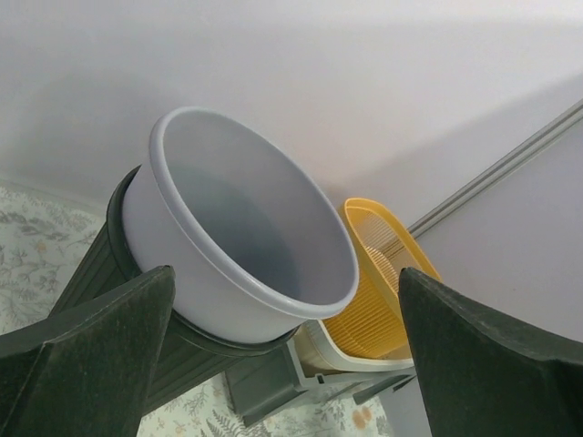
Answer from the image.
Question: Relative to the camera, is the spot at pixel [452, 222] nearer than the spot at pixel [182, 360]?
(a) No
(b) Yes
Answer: (a)

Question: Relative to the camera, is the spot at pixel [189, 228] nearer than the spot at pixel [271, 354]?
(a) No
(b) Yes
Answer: (b)

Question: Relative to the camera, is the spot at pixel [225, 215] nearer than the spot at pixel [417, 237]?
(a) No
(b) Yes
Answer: (b)

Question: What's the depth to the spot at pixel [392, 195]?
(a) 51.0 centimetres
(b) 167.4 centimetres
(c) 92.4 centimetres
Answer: (c)

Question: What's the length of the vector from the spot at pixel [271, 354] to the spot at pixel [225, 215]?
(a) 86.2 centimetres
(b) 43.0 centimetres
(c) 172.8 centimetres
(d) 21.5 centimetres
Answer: (d)

